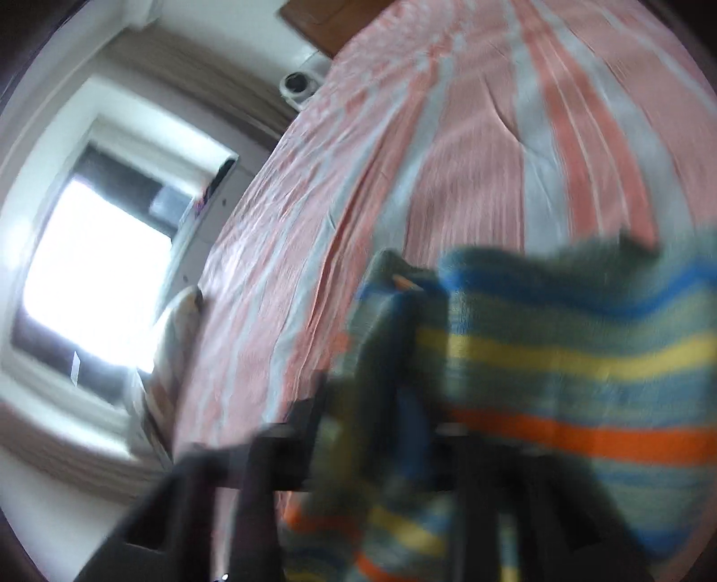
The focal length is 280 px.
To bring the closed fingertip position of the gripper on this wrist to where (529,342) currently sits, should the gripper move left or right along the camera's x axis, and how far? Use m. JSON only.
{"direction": "right", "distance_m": 0.067}

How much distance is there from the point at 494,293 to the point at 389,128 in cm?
29.3

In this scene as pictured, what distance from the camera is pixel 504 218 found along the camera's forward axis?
0.144 m

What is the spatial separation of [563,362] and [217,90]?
2.213 meters

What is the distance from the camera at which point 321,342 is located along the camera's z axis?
8.72 inches

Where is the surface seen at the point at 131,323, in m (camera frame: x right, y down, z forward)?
(-2.011, 0.165, 1.786)

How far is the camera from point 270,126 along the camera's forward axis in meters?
1.595

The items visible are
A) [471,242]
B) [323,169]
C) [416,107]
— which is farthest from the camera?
[323,169]

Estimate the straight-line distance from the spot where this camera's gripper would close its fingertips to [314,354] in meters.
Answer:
0.102

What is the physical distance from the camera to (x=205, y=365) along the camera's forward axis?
1.377 ft

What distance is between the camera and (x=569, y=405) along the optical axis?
0.256 ft

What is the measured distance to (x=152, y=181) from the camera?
1.726 meters

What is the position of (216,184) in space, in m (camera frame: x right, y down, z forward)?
(-1.031, -0.864, 1.648)

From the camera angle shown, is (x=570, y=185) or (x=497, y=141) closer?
(x=570, y=185)

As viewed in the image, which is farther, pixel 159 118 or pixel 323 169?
pixel 159 118

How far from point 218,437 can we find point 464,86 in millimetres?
538

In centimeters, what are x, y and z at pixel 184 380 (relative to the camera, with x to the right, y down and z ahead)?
(-37.7, 16.4, 48.7)

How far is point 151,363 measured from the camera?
0.473 meters

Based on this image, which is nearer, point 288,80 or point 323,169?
point 323,169

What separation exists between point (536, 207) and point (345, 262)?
0.161m

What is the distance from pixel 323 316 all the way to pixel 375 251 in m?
0.070

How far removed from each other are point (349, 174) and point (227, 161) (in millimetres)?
1889

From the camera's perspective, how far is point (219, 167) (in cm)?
177.0

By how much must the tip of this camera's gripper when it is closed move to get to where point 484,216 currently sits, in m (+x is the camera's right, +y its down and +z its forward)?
(0.078, -0.093, 0.027)

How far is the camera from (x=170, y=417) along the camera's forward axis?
0.447m

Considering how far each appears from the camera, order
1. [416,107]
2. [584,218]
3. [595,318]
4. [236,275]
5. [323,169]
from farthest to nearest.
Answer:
[236,275] > [323,169] > [416,107] > [584,218] > [595,318]

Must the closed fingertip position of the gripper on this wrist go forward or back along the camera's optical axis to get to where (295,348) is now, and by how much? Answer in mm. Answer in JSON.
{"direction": "forward", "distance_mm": 120}
